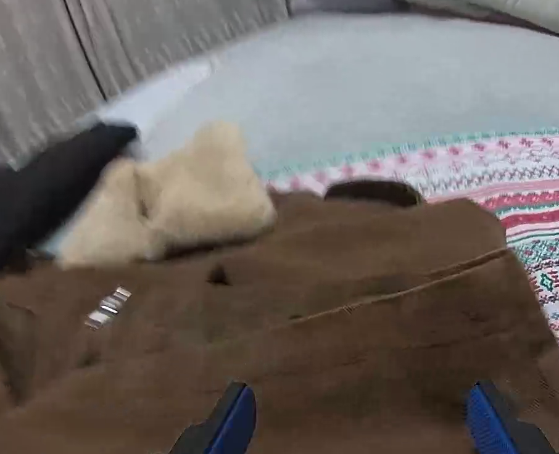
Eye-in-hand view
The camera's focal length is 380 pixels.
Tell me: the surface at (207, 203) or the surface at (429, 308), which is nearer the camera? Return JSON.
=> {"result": "surface at (429, 308)"}
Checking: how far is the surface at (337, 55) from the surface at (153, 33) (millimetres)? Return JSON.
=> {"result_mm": 1564}
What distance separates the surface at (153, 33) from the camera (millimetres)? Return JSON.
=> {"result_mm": 1845}
